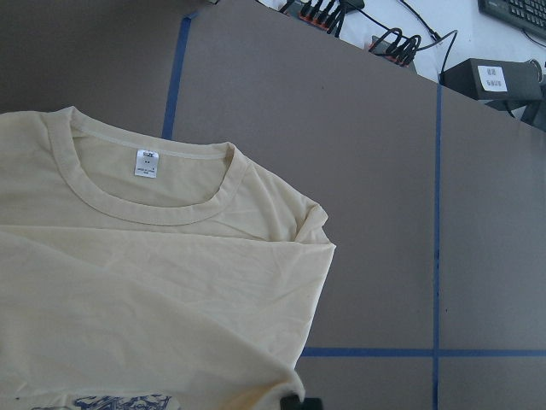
estimated 3D distance, pixel x=195, y=155 to pixel x=8, y=237 - 18 centimeters
nearer item, pixel x=31, y=137 vs pixel x=299, y=350 - Pixel x=31, y=137
pixel x=8, y=237-pixel x=132, y=120 closer to camera - Pixel x=8, y=237
straight-line distance pixel x=132, y=120 to pixel x=299, y=350 - 29 centimeters
